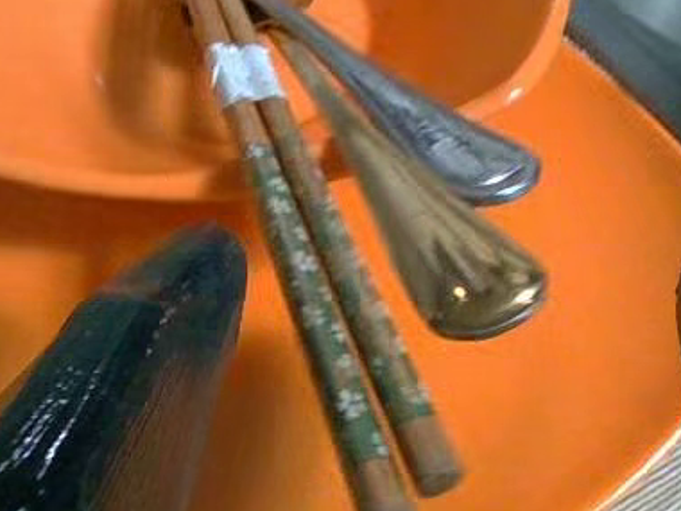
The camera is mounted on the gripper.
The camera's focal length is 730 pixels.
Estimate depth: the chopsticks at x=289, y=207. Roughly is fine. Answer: 126 mm
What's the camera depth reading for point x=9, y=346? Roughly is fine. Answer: 173 mm
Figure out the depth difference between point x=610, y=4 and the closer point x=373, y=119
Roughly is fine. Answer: 118 mm
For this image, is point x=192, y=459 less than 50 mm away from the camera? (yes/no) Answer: no
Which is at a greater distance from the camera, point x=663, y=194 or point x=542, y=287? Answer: point x=663, y=194
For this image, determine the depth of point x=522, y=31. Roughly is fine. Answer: 172 mm
